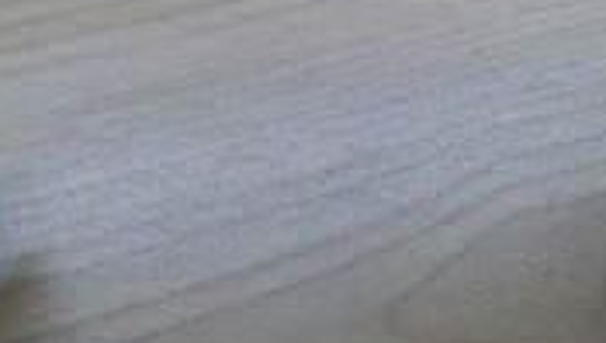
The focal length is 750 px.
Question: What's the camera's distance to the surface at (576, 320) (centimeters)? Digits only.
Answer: 10.1

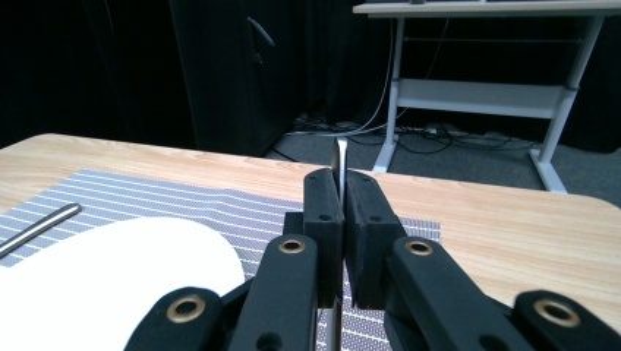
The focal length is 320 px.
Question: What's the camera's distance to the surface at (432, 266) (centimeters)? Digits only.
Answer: 6.4

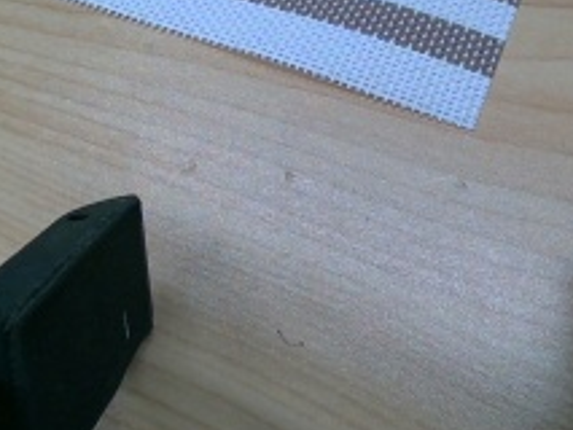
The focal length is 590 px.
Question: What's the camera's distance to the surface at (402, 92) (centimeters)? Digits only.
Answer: 12.3

